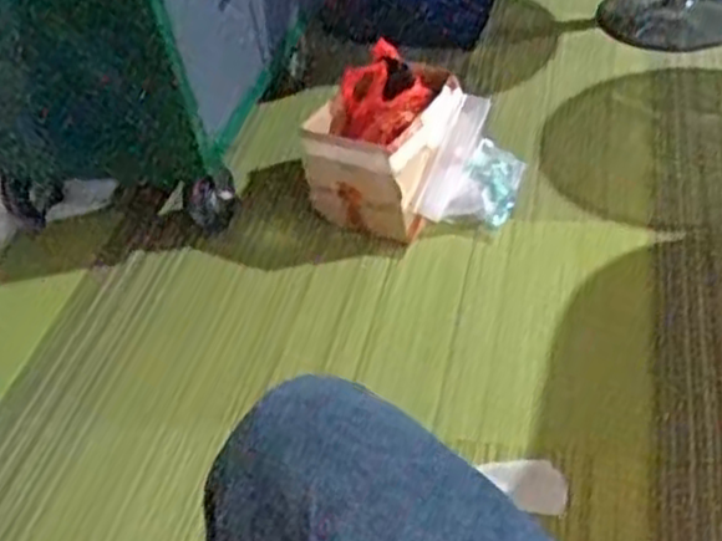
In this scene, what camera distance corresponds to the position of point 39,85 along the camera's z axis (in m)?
1.61

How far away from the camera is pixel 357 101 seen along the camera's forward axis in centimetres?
159.1

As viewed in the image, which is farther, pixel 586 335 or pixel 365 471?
pixel 586 335

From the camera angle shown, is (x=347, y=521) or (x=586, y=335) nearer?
(x=347, y=521)

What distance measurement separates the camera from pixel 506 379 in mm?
1629

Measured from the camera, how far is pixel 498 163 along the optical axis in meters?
1.64

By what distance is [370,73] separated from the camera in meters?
1.59

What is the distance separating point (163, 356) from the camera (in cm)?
158.6

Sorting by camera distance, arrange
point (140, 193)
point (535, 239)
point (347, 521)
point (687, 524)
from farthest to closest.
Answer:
point (140, 193) > point (535, 239) > point (687, 524) > point (347, 521)

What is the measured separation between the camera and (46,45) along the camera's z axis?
1550 mm

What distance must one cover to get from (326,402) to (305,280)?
3.571 ft

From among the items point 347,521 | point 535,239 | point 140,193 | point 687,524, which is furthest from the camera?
point 140,193

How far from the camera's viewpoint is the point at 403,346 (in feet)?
5.39

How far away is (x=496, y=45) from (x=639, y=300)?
2.523 ft

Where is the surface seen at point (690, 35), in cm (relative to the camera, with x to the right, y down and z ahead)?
(76.3, -54.5, 204.5)

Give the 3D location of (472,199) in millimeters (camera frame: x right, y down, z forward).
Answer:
(197, -124, 1582)

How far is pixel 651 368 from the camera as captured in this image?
1402 millimetres

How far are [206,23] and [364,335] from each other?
0.67 meters

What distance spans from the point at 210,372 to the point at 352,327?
0.26 metres

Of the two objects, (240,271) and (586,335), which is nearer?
(586,335)

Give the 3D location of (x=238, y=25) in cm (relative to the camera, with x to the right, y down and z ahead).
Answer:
(-22.3, -45.4, 171.3)

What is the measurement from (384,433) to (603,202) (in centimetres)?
144.1

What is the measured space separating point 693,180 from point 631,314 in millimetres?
342
